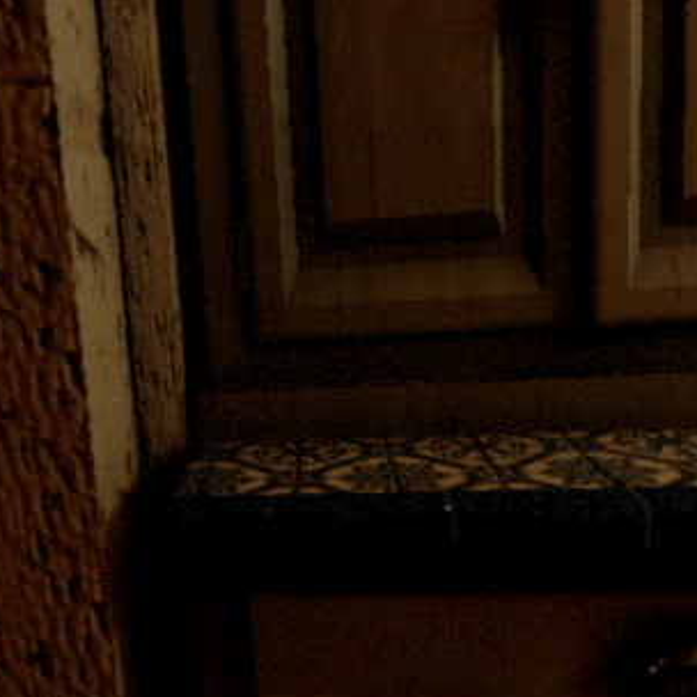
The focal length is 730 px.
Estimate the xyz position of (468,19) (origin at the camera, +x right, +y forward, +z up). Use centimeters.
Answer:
(10, 64, 28)

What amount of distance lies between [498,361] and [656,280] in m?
0.15

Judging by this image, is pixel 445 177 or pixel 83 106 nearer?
pixel 83 106

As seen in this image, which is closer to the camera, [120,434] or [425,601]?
[425,601]

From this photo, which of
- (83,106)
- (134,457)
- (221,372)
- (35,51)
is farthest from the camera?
(221,372)

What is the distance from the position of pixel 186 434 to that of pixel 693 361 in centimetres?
46

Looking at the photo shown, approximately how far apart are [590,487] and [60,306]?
0.41 meters

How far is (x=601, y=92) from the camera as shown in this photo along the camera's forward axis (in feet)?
2.13

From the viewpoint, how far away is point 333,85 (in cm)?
65

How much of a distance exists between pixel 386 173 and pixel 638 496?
325 millimetres

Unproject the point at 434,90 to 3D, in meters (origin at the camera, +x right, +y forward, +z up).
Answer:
(0.07, 0.65, 0.22)

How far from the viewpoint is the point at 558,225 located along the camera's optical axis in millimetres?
681

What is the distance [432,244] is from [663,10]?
0.86 feet

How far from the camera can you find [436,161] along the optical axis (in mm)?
663

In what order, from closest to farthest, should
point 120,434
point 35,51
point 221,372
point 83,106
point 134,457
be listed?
point 35,51, point 83,106, point 120,434, point 134,457, point 221,372

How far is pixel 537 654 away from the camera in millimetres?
568

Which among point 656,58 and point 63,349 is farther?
point 656,58

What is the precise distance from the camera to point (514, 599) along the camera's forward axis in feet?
1.84

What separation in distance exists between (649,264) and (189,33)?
45 cm

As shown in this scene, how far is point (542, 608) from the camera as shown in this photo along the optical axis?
1.84 feet

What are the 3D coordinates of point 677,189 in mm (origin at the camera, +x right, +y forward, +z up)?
(267, 670, 135)

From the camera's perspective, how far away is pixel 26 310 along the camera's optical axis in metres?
0.51

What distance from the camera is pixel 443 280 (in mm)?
692
